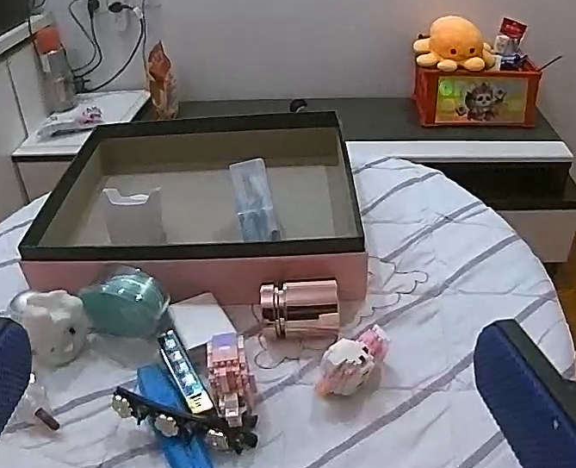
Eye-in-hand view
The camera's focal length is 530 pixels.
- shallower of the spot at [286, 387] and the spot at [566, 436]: The spot at [566, 436].
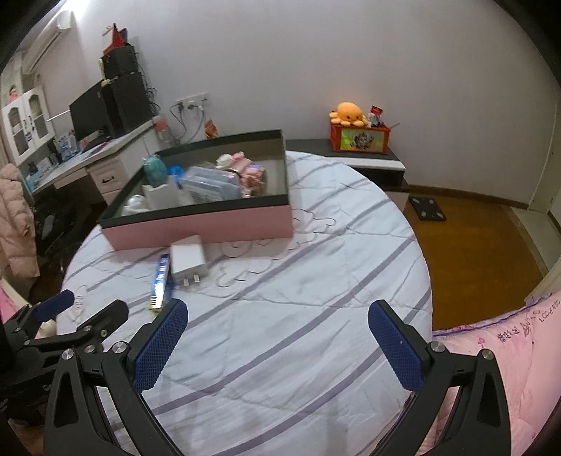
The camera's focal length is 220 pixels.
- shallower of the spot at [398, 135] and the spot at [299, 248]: The spot at [299, 248].
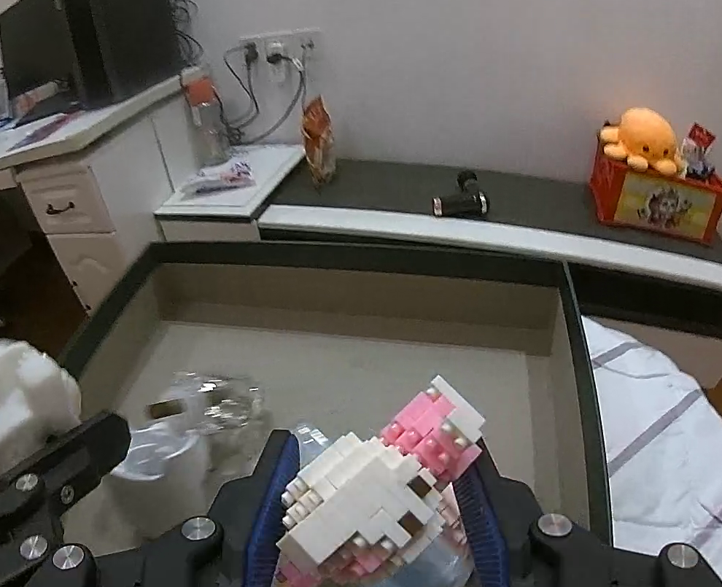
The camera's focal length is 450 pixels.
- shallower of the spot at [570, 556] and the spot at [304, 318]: The spot at [570, 556].
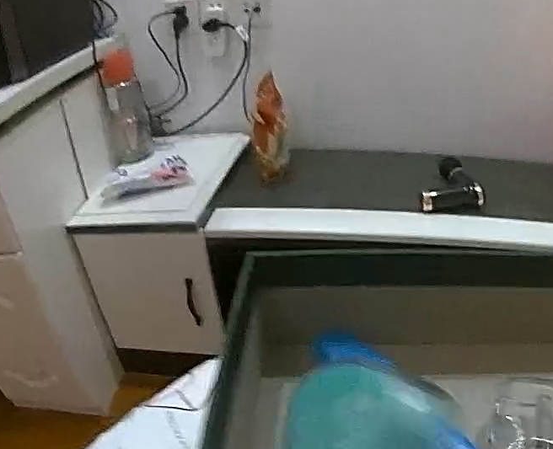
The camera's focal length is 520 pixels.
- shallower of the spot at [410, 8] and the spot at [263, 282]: The spot at [263, 282].
